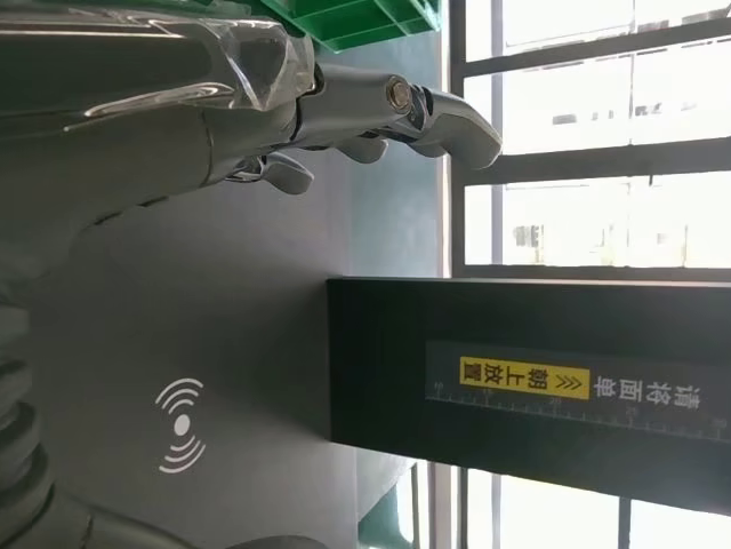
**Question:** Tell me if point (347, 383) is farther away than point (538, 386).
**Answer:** yes

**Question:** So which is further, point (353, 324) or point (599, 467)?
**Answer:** point (353, 324)

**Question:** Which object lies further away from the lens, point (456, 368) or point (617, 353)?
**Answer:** point (456, 368)

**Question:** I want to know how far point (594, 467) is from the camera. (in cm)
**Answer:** 33.0

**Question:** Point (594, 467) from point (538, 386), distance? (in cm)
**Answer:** 6.4

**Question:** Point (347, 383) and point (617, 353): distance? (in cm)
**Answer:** 21.2

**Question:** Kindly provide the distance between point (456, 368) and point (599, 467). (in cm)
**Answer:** 11.6

